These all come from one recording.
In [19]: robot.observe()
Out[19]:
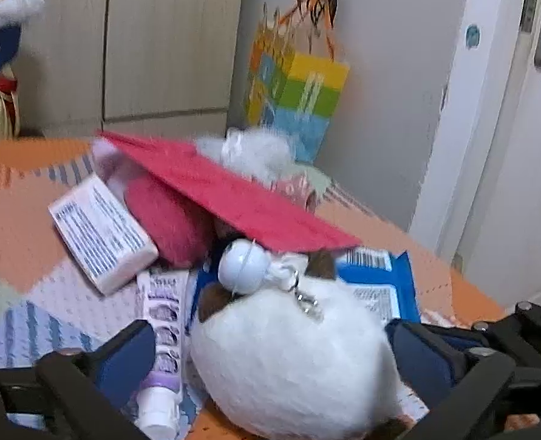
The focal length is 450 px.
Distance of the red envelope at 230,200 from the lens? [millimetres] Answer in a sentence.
I'd say 257 mm.
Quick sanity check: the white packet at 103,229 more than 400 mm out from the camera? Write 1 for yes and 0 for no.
0
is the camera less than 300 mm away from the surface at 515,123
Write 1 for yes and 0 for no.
0
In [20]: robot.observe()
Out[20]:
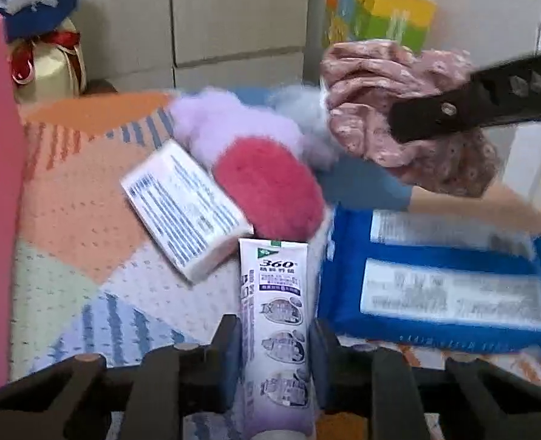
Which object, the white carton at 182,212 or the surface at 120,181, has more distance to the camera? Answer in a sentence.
The surface at 120,181 is further.
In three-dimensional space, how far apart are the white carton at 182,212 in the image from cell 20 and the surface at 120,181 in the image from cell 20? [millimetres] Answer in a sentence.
I'd say 90 mm.
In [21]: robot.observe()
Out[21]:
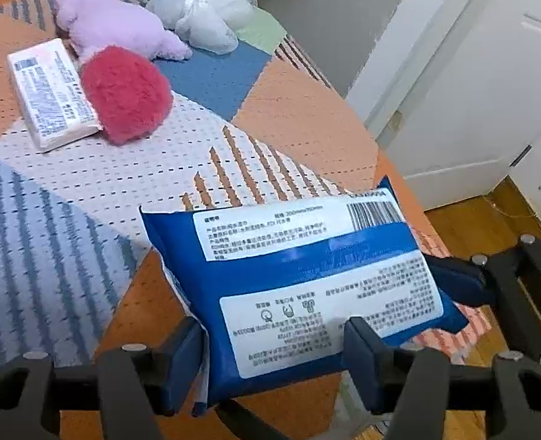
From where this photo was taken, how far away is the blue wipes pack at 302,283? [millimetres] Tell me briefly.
Estimated at 173 mm.
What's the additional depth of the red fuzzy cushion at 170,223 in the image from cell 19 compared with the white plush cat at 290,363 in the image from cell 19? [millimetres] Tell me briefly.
Looks like 102 mm.
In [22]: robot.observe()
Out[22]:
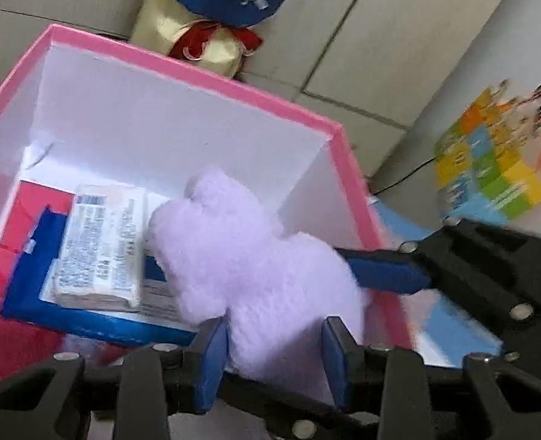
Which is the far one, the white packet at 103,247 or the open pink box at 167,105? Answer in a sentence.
The open pink box, it's more distant.
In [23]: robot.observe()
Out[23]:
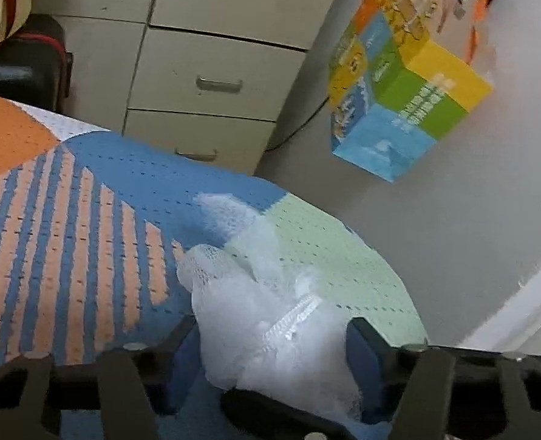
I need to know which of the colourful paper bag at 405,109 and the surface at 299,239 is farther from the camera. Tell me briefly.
The colourful paper bag at 405,109, by depth.
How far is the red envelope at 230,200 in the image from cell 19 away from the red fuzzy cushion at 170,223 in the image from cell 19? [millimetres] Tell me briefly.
approx 37 mm
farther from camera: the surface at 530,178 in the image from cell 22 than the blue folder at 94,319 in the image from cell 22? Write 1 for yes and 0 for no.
1
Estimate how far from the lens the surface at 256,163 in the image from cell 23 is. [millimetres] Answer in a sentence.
The camera is 1109 mm from the surface at 256,163 in the image from cell 23.
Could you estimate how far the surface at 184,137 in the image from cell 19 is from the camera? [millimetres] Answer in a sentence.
The surface at 184,137 in the image from cell 19 sits about 1156 mm away.
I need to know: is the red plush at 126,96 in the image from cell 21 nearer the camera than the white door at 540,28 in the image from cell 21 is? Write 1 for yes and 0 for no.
1
